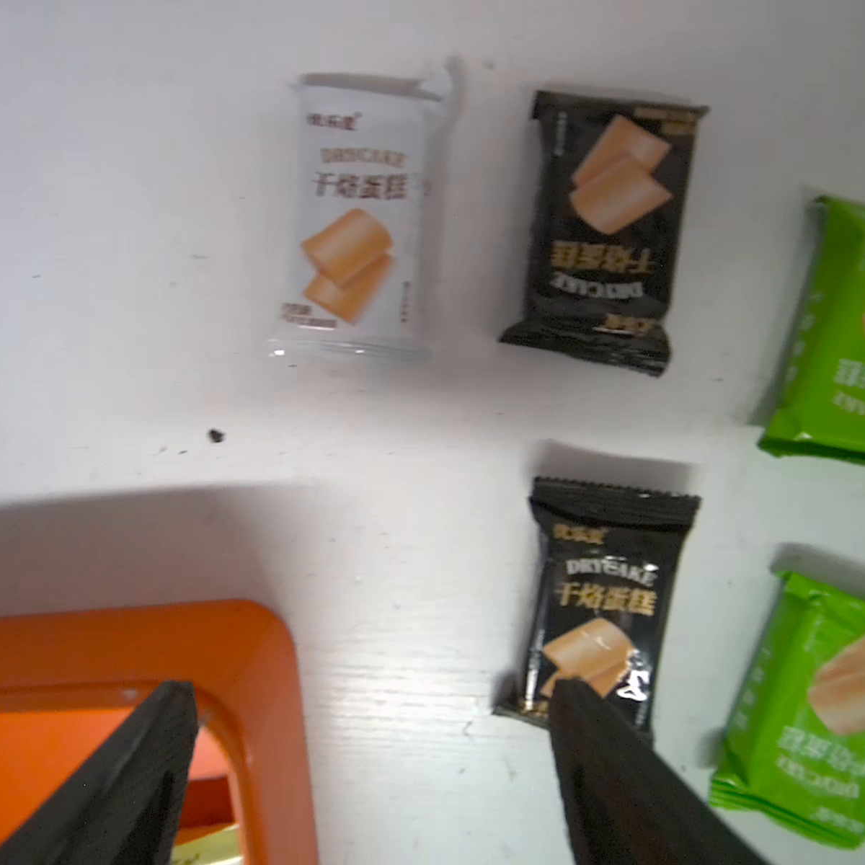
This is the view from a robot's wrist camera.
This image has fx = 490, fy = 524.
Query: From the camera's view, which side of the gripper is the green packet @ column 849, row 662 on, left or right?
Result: right
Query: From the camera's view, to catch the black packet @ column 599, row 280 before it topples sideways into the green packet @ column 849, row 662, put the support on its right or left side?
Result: right
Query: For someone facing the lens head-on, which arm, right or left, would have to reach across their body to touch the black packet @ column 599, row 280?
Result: right
